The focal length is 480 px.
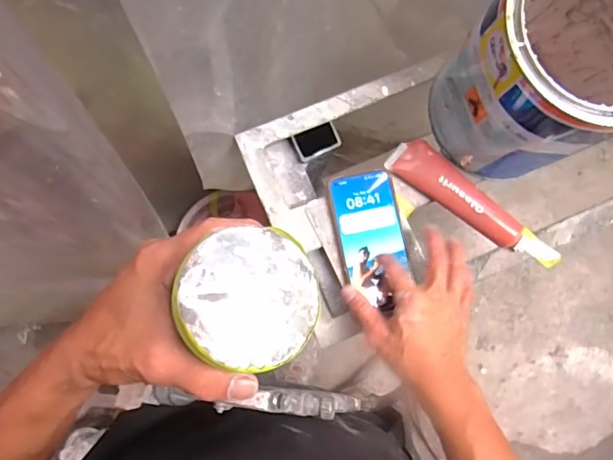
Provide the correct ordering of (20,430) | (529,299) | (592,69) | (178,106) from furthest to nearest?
(529,299)
(592,69)
(178,106)
(20,430)

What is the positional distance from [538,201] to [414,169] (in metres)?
1.00

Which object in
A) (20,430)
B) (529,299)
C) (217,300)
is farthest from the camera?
(529,299)

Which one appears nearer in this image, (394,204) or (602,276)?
(394,204)

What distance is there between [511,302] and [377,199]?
3.179 feet

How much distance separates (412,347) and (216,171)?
12.57 inches

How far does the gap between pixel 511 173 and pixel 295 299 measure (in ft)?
1.17

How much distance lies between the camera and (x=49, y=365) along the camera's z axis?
0.29m

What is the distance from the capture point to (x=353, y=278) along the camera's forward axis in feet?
1.74

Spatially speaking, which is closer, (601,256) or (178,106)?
(178,106)

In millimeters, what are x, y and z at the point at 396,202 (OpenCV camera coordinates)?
(103, -32, 546)

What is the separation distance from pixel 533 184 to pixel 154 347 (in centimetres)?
139.1

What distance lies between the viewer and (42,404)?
11.50 inches

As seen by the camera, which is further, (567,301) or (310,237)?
(567,301)

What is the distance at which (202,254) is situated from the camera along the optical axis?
0.26 metres

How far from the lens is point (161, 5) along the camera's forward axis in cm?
27.2

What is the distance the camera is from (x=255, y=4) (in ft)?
1.34

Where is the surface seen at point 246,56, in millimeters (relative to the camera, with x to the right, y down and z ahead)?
(-59, -170, 468)

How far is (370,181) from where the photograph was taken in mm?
543

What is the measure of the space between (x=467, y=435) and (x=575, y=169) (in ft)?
4.22

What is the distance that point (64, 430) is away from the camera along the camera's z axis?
1.018 feet

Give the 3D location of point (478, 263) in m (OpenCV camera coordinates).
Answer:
(0.199, 0.039, 0.550)

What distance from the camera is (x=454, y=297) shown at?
47.2 cm
